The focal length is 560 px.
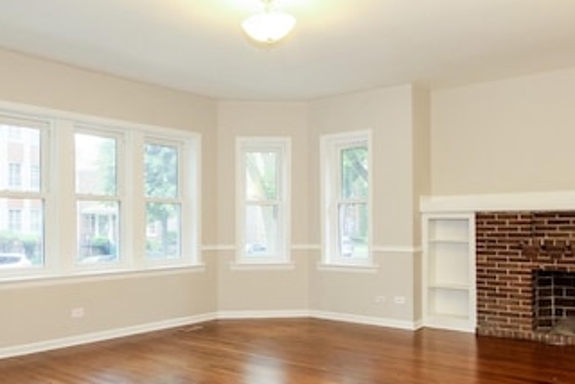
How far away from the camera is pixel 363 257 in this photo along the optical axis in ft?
22.4

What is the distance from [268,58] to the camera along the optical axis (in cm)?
530

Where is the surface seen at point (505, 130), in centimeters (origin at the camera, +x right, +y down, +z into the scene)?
(237, -67, 630)

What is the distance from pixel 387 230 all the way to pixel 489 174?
50.3 inches

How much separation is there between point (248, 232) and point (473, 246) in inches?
105

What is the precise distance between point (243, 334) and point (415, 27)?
3.51 meters

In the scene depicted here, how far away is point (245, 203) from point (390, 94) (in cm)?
220

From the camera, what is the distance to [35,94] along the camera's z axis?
5130 millimetres

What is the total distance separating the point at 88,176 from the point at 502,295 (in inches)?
179

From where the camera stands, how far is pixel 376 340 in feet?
18.9

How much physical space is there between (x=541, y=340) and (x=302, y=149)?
11.2ft

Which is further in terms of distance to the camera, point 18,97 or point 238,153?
point 238,153

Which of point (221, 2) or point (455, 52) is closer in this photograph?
point (221, 2)

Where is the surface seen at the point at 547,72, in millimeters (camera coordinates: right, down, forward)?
(2677, -1235, 6026)

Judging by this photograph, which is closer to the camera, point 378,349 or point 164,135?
point 378,349

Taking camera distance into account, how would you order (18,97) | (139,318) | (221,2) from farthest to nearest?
(139,318) > (18,97) > (221,2)

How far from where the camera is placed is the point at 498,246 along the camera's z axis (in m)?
6.15

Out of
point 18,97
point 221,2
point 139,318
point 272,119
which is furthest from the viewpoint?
point 272,119

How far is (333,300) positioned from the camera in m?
6.90

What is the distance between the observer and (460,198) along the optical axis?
6420 millimetres

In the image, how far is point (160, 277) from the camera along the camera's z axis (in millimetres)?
6269

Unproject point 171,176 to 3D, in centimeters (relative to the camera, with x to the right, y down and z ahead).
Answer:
(-140, -18, 664)

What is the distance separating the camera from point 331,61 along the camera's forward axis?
17.8 feet
